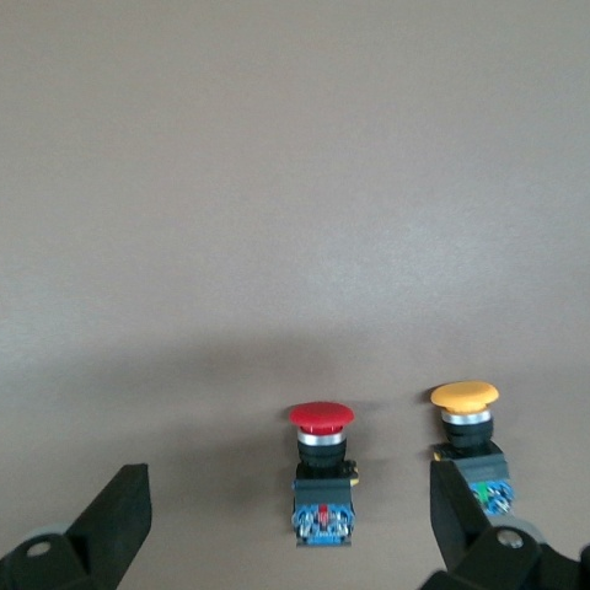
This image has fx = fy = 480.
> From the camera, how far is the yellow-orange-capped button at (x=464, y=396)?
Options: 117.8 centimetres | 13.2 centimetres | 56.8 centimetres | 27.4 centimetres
27.4 centimetres
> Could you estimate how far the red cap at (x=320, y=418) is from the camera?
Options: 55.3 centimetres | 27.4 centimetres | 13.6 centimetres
27.4 centimetres
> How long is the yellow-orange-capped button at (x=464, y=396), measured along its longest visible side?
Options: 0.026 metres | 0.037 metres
0.037 metres
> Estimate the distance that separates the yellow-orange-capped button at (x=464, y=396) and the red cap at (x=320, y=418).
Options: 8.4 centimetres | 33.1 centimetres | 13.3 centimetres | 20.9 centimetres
8.4 centimetres
